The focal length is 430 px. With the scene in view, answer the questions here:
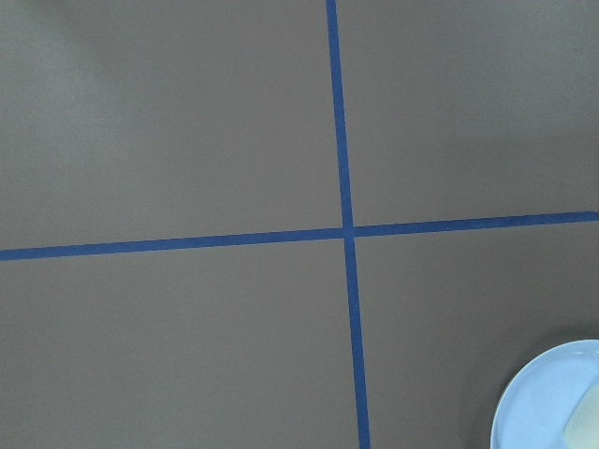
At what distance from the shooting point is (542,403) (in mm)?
379

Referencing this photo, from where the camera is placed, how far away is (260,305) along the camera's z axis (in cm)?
40.3

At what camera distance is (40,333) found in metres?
0.404

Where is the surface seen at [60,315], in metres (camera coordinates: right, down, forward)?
(-0.224, 0.084, 0.406)

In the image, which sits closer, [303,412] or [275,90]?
[303,412]

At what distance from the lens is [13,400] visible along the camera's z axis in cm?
39.7

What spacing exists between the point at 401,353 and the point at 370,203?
5.53 inches

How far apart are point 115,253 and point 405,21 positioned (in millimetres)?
365

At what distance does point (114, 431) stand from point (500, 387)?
34.9cm

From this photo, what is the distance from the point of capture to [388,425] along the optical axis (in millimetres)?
387

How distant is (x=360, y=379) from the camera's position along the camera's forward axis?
392 millimetres

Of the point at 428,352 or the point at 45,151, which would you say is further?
the point at 45,151

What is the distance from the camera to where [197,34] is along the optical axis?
0.439 m

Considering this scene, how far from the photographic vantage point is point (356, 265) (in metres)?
0.406

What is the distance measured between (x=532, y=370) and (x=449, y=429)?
0.291ft

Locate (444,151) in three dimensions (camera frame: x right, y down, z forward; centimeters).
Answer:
(13.9, -7.3, 41.8)

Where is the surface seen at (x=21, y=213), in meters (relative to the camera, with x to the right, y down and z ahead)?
(-0.268, -0.012, 0.419)

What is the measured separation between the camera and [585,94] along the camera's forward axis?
1.383 ft

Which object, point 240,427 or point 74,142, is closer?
point 240,427

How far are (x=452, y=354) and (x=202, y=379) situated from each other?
8.96 inches

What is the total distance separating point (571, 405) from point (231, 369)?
0.302m
